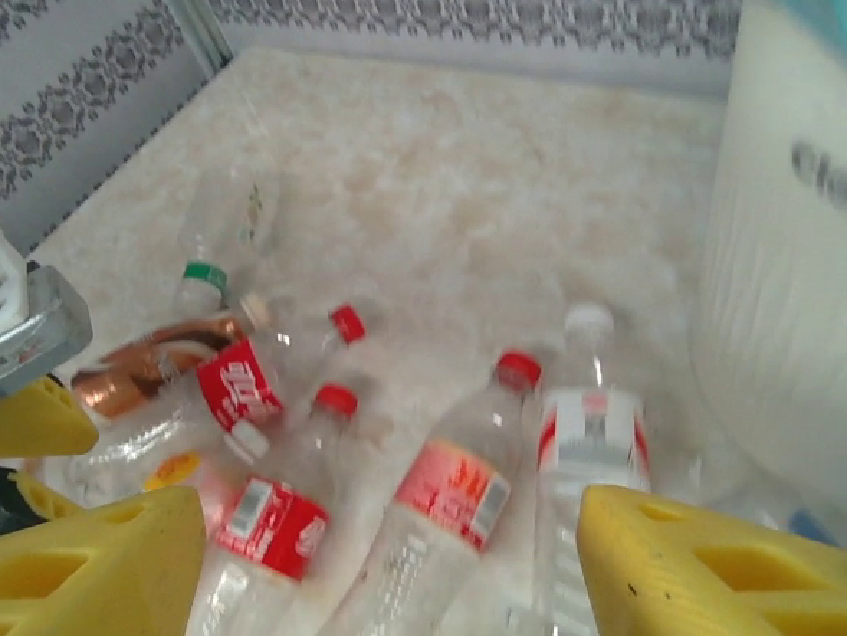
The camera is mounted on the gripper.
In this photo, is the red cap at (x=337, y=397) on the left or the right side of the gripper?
Left
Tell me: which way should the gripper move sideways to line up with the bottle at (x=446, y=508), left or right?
Right
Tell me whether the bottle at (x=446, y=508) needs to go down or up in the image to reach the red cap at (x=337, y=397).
Up
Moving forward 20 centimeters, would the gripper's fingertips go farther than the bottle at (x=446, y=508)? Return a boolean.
True
